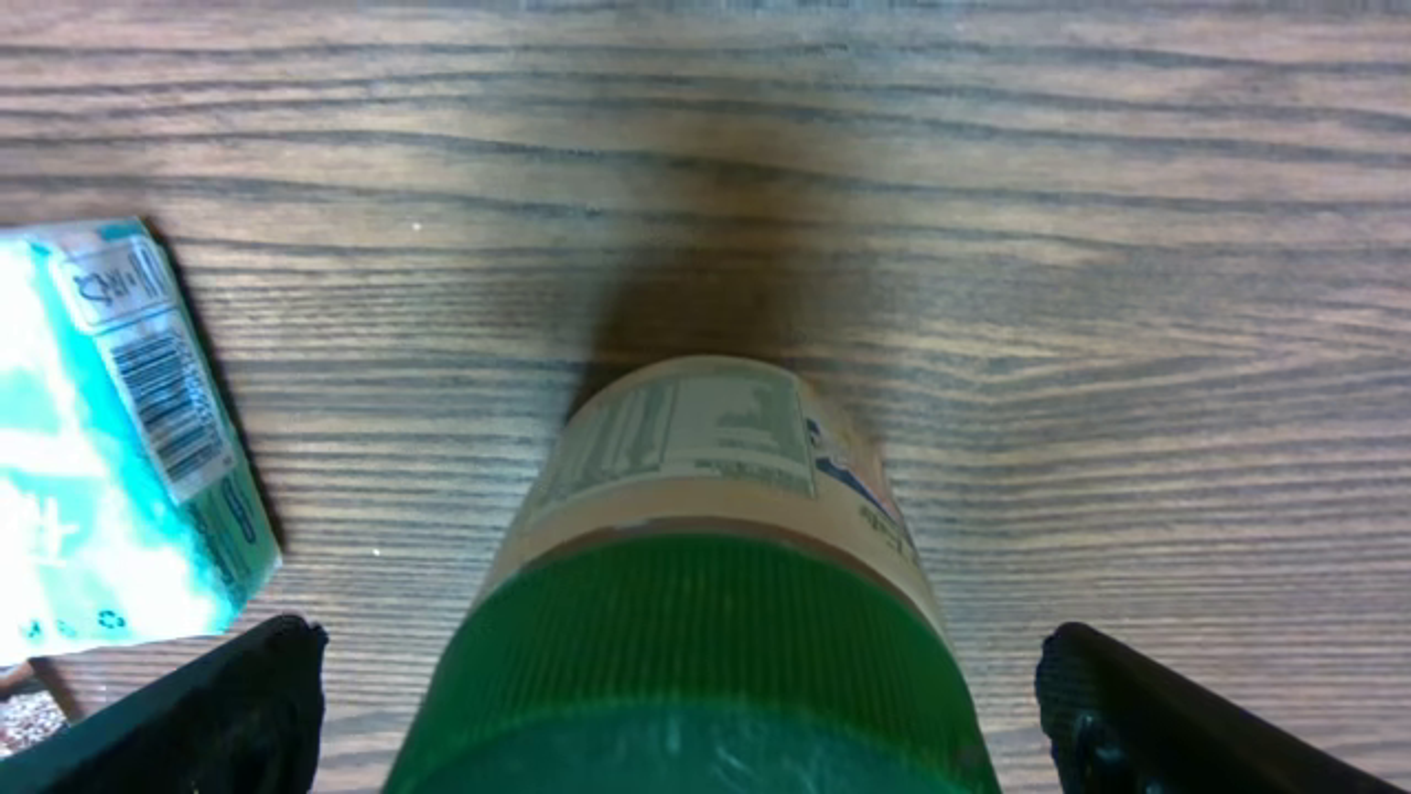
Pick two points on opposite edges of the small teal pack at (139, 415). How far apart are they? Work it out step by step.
True size: about 7.5 cm
Edge pixels: (139, 221), (139, 640)
Size in pixels = 640 - 221 = 419 px
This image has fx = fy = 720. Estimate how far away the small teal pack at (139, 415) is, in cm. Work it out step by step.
Depth = focal length * true size / size in pixels = 720 * 7.5 / 419 = 12.9 cm
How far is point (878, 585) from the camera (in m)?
0.077
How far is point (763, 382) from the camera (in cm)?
12.1
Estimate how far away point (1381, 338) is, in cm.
12.8
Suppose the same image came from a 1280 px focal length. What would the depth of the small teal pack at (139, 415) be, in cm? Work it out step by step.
Depth = focal length * true size / size in pixels = 1280 * 7.5 / 419 = 22.9 cm
